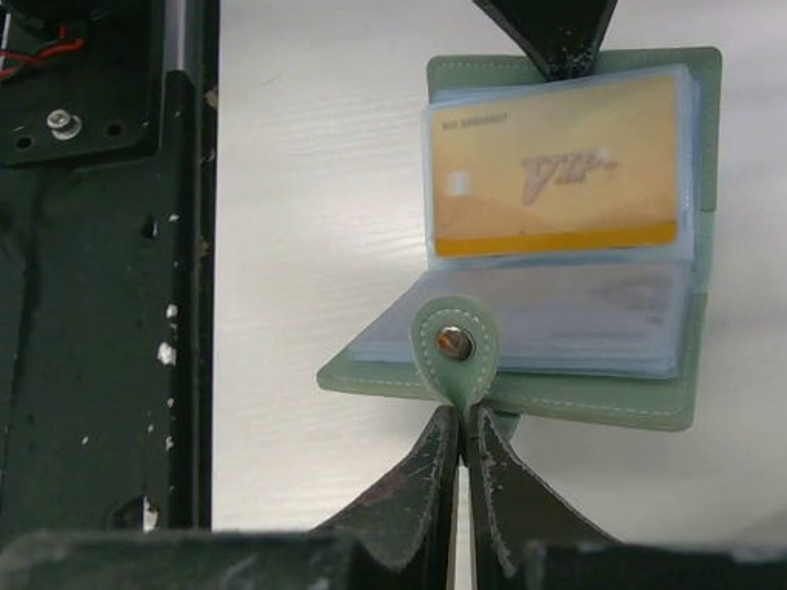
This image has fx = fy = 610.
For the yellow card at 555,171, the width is 5 cm.
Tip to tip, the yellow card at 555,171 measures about 8 cm.
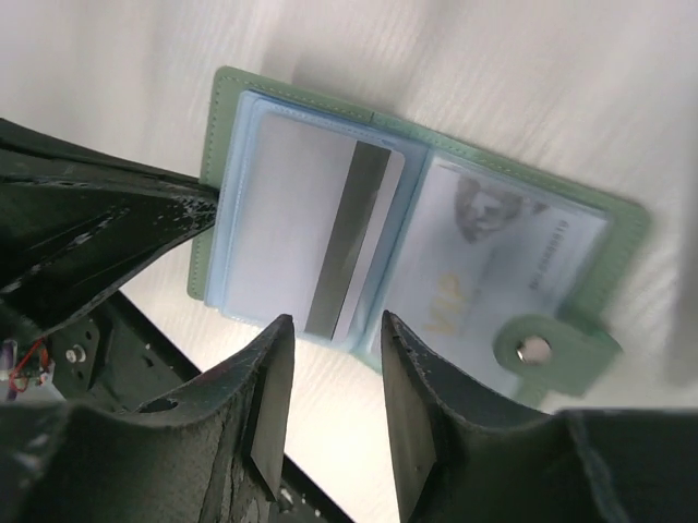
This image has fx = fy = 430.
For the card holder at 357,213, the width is 14 cm.
